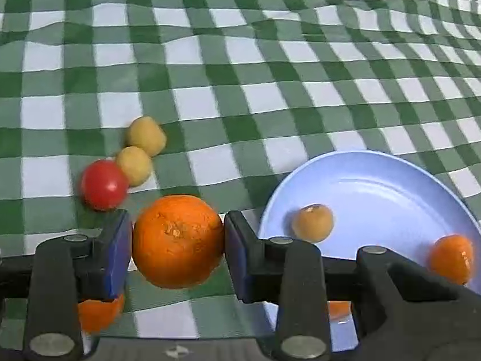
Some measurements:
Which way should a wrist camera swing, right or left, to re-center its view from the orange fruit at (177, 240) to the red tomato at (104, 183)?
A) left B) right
A
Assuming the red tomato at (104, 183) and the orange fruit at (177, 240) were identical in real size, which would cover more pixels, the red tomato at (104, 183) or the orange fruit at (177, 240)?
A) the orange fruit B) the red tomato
A
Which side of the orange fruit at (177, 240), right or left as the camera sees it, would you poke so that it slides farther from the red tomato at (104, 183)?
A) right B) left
B
